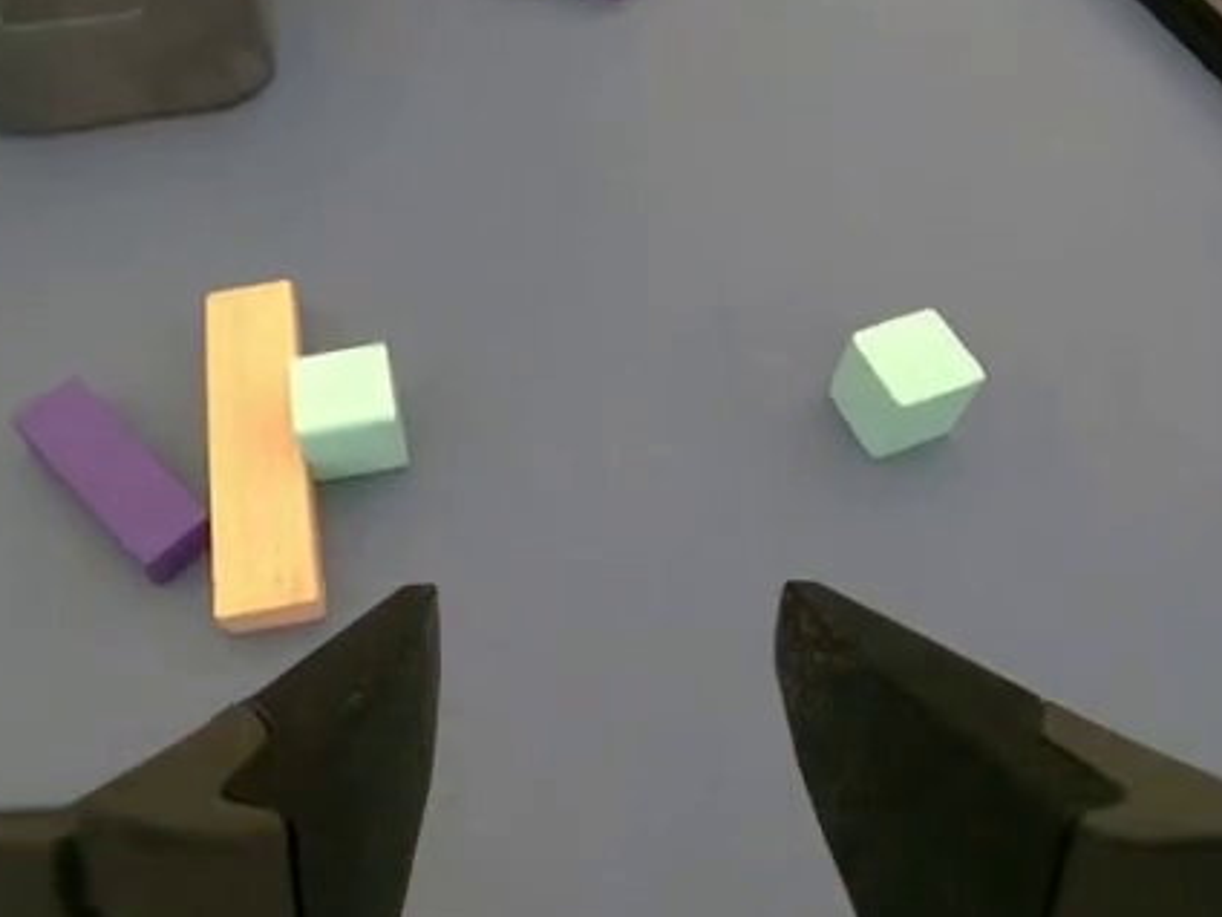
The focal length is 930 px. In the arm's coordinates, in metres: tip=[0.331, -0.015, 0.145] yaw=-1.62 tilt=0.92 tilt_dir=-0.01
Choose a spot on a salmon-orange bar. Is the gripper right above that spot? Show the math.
Salmon-orange bar: at (263, 503)
Going straight down, the gripper lands at: (591, 846)
Error right in the picture ~ -0.092 m
Error up in the picture ~ 0.091 m
Picture right, in the arm's axes = (cos(yaw), sin(yaw)) = (cos(-1.62), sin(-1.62)) = (-0.049, -0.999)
Picture up, in the arm's axes = (-sin(yaw), cos(yaw)) = (0.999, -0.049)
Move = error right * picture right + error up * picture up = -0.092 * (-0.049, -0.999) + 0.091 * (0.999, -0.049) = (0.095, 0.087) m
Goal = tip + move = (0.331, -0.015) + (0.095, 0.087) = (0.426, 0.072) m
Length of the move = sqrt(0.095**2 + 0.087**2) = 0.129 m
Lined up (within 0.02 m)? 0.129 >= 0.02, so no
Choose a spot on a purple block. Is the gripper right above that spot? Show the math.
Purple block: at (136, 497)
Going straight down, the gripper lands at: (591, 846)
Error right in the picture ~ -0.132 m
Error up in the picture ~ 0.095 m
Picture right, in the arm's axes = (cos(yaw), sin(yaw)) = (cos(-1.62), sin(-1.62)) = (-0.049, -0.999)
Picture up, in the arm's axes = (-sin(yaw), cos(yaw)) = (0.999, -0.049)
Move = error right * picture right + error up * picture up = -0.132 * (-0.049, -0.999) + 0.095 * (0.999, -0.049) = (0.101, 0.127) m
Goal = tip + move = (0.331, -0.015) + (0.101, 0.127) = (0.432, 0.112) m
Length of the move = sqrt(0.101**2 + 0.127**2) = 0.162 m
Lined up (within 0.02 m)? 0.162 >= 0.02, so no
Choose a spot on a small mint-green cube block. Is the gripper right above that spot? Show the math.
Small mint-green cube block: at (909, 373)
Going straight down, the gripper lands at: (591, 846)
Error right in the picture ~ 0.098 m
Error up in the picture ~ 0.124 m
Picture right, in the arm's axes = (cos(yaw), sin(yaw)) = (cos(-1.62), sin(-1.62)) = (-0.049, -0.999)
Picture up, in the arm's axes = (-sin(yaw), cos(yaw)) = (0.999, -0.049)
Move = error right * picture right + error up * picture up = 0.098 * (-0.049, -0.999) + 0.124 * (0.999, -0.049) = (0.119, -0.104) m
Goal = tip + move = (0.331, -0.015) + (0.119, -0.104) = (0.450, -0.119) m
Length of the move = sqrt(0.119**2 + (-0.104)**2) = 0.158 m
Lined up (within 0.02 m)? 0.158 >= 0.02, so no
